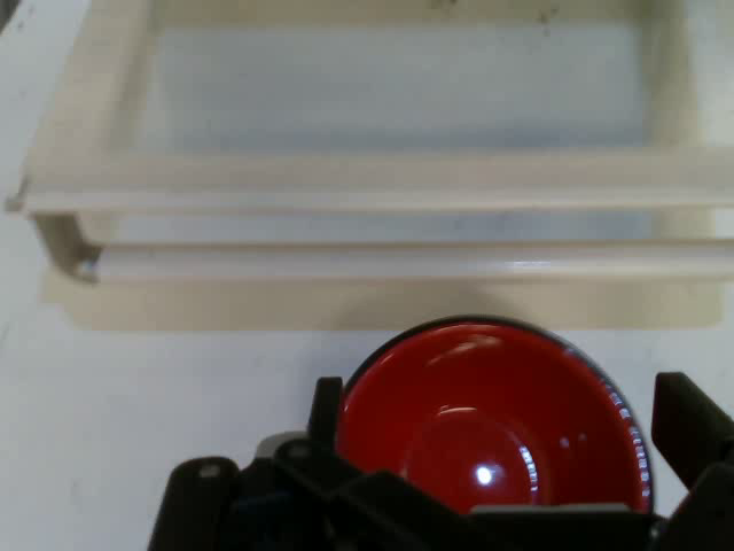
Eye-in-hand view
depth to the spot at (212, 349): 41.0 centimetres
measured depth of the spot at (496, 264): 33.8 centimetres
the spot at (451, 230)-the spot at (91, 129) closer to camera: the spot at (91, 129)
